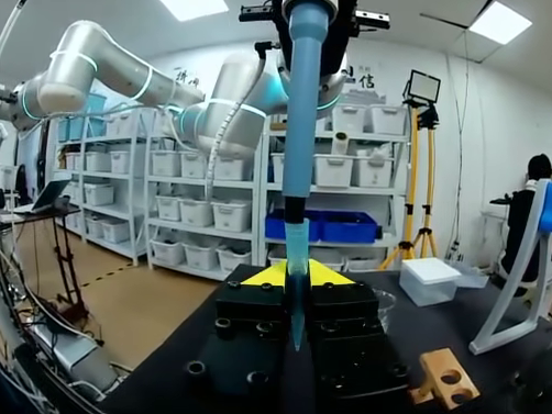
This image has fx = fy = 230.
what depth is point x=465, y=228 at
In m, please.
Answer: 1.962
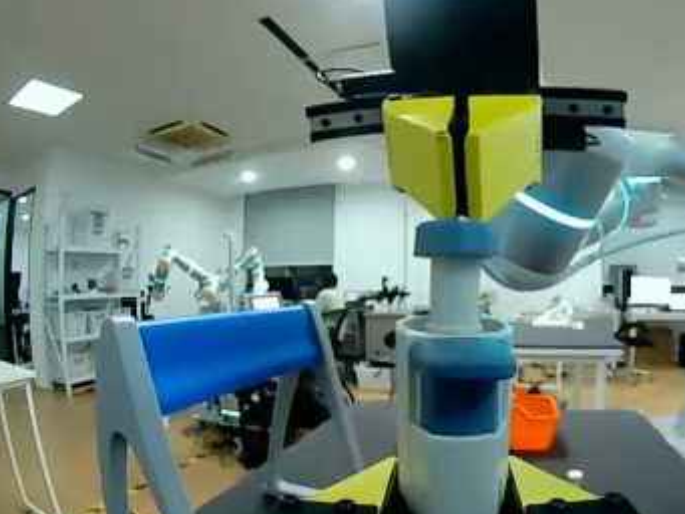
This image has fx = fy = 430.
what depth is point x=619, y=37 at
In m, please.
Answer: 2.033
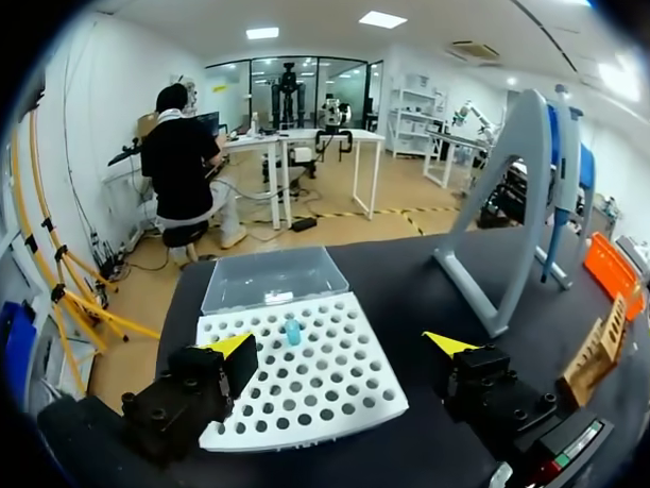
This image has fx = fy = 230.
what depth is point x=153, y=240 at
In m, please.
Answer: 1.689
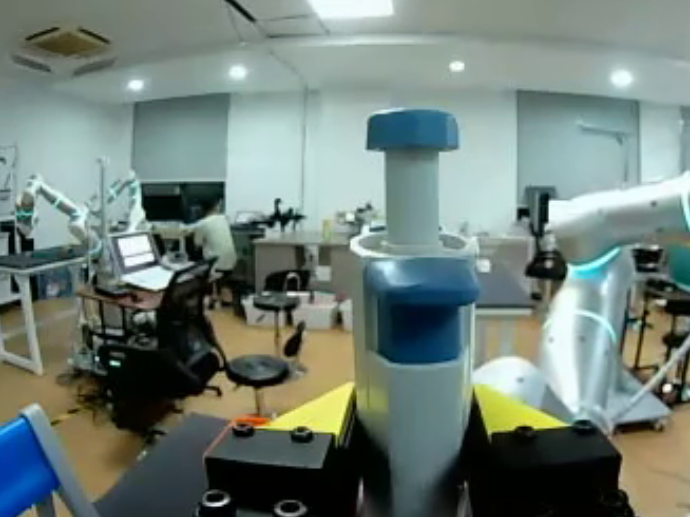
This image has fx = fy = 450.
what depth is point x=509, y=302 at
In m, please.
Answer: 1.819
